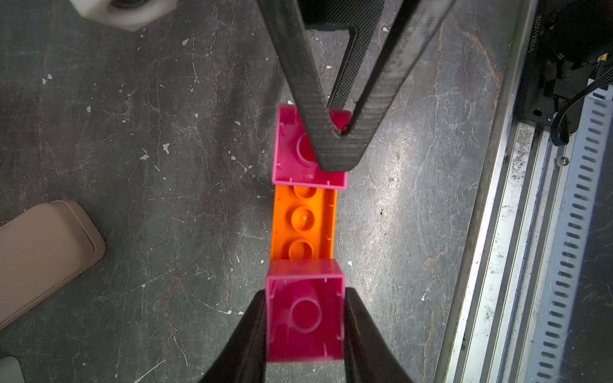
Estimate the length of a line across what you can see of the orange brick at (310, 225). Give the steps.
Actual span ~ 2.8 cm
Edges: (273, 222), (334, 227)
Span in pixels = sqrt((334 - 273)**2 + (227 - 222)**2) = 61 px
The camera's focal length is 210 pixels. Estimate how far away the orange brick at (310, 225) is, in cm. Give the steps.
Depth = focal length * actual span / span in pixels = 210 * 2.8 / 61 = 9.6 cm
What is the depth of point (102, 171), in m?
0.225
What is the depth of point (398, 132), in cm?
24.4
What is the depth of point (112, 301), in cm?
22.1
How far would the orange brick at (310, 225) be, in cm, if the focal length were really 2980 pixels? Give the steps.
Depth = focal length * actual span / span in pixels = 2980 * 2.8 / 61 = 136.8 cm
